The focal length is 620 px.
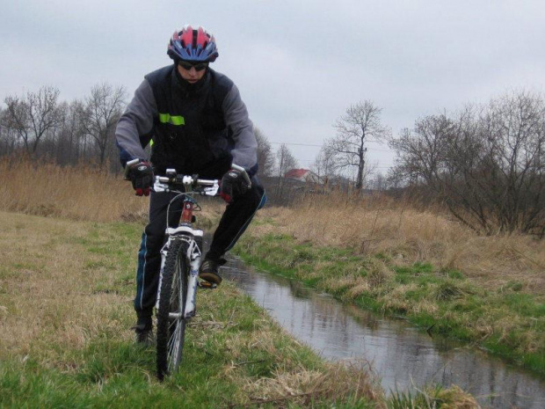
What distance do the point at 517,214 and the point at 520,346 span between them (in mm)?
8649

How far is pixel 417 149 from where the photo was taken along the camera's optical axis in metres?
31.1

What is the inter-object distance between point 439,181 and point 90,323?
48.0 feet

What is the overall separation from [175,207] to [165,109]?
2.27ft

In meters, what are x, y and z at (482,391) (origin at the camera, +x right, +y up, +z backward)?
(1.89, -1.69, -5.56)

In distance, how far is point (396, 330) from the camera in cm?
832

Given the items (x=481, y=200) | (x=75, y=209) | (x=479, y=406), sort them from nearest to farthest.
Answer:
(x=479, y=406)
(x=481, y=200)
(x=75, y=209)

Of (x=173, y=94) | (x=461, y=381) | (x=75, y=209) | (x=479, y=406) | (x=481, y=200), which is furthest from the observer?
(x=75, y=209)

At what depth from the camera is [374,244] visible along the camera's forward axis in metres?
14.4

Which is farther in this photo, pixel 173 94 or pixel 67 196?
pixel 67 196

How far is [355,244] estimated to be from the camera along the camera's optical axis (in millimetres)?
14992

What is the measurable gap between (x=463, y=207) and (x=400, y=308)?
7.67 meters

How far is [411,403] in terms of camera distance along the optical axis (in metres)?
3.45

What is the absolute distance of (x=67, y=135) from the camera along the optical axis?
7881 centimetres

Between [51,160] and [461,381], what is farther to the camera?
[51,160]

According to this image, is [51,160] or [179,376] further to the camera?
[51,160]

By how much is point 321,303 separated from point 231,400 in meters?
6.67

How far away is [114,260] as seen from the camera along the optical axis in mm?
10359

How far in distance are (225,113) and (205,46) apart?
51cm

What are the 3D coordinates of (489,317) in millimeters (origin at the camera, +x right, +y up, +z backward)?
(2930, -1533, -8344)

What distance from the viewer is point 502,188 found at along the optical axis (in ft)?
52.2

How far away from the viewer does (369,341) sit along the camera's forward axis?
7.23 metres

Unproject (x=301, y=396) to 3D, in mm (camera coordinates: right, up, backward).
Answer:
(171, -1145, -3686)
